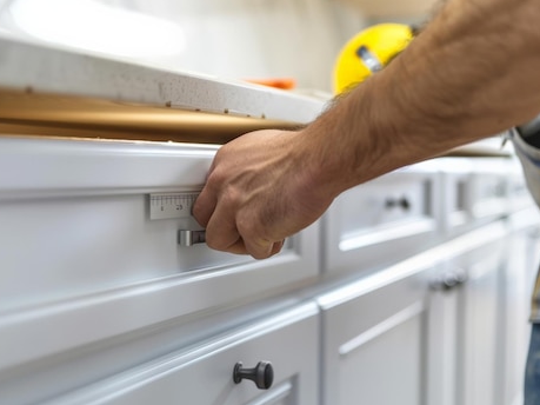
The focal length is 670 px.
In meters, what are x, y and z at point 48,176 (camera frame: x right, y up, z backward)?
(-0.12, 0.01, -0.37)

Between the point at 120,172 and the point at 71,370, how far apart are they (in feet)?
0.42

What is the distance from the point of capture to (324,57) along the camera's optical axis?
1.72 meters

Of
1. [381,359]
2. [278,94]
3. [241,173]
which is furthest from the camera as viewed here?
[381,359]

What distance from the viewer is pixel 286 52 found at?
1.53 m

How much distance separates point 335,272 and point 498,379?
0.76m

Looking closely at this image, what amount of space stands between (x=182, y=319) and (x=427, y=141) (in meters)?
0.22

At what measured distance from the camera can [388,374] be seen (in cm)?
85

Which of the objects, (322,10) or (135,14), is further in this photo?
(322,10)

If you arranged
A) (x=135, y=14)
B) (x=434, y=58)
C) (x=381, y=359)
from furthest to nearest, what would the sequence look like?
(x=135, y=14) → (x=381, y=359) → (x=434, y=58)

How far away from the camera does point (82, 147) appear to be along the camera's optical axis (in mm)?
398

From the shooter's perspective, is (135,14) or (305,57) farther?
(305,57)

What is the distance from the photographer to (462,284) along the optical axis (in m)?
1.09

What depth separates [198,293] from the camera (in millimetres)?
504

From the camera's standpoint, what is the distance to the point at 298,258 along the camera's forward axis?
0.64 meters

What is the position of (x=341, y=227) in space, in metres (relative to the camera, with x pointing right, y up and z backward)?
(0.08, -0.03, -0.74)

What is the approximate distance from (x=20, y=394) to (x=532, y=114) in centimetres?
35

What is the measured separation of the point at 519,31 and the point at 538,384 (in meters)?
0.52

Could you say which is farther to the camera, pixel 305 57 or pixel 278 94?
pixel 305 57

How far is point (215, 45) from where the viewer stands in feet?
4.12

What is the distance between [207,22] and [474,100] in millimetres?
906

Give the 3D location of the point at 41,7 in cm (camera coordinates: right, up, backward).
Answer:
(-31, 27, -91)

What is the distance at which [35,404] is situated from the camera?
1.28 ft
